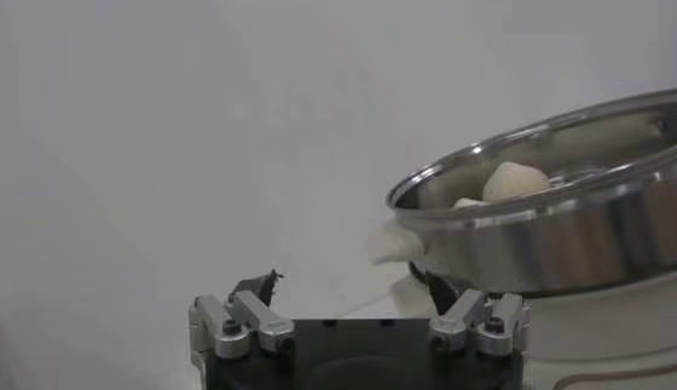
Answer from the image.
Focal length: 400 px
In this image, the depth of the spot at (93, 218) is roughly 61 centimeters.
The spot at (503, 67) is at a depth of 72 centimeters.
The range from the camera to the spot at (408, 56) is 68 centimeters.
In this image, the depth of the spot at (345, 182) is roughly 68 centimeters.
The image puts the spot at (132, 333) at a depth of 64 centimeters.
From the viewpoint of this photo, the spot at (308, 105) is 65 centimeters away.
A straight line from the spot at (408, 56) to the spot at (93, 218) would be 57 centimeters long.
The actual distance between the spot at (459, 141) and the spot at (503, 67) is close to 16 centimeters.
